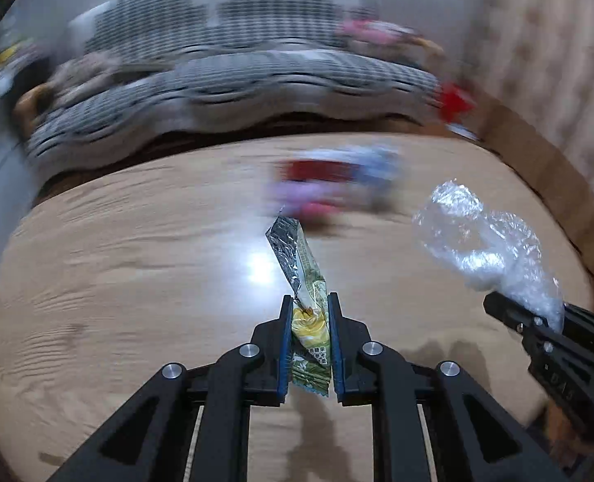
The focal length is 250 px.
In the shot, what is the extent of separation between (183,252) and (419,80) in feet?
3.418

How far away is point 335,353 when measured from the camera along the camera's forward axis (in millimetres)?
83

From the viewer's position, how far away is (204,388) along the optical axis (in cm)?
6.6

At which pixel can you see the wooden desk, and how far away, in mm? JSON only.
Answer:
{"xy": [121, 261], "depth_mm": 239}

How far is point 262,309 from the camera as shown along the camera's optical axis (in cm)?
22.2

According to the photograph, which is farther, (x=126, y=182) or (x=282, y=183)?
(x=126, y=182)

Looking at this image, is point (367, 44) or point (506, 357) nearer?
point (506, 357)

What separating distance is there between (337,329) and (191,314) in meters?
0.167

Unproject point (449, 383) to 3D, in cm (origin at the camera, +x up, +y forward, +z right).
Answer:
(-4.3, 5.7, 4.5)

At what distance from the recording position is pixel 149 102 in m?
0.547

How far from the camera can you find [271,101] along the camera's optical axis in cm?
67.8

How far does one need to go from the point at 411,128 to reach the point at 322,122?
1.402 feet

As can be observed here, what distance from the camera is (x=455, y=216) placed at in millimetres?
135

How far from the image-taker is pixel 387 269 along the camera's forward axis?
256 mm

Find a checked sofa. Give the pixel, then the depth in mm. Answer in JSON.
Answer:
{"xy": [224, 81], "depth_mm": 604}

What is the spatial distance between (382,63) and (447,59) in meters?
1.364

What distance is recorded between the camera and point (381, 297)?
235mm

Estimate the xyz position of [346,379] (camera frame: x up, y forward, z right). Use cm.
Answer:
(-4.3, 6.9, 1.5)

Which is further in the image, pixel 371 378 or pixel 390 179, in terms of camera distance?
pixel 390 179
